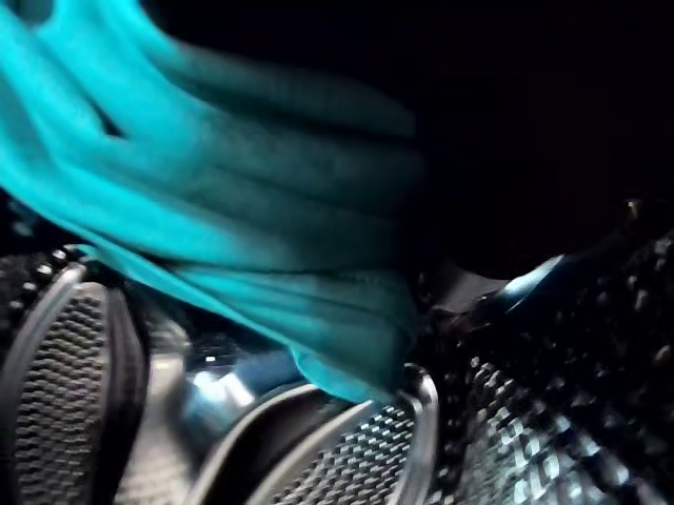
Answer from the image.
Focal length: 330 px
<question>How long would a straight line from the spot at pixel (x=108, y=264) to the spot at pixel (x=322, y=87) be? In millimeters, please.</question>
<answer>Approximately 69 mm.</answer>
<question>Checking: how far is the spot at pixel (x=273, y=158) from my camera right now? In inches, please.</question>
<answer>Approximately 2.5 in.</answer>
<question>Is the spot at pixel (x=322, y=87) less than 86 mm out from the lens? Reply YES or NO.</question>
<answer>YES.</answer>
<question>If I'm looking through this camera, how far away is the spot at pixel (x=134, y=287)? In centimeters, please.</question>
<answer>Approximately 12.0 cm.</answer>
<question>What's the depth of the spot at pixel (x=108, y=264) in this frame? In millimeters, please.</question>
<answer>Approximately 84 mm.</answer>
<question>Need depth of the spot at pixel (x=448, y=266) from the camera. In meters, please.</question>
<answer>Approximately 0.086 m.</answer>
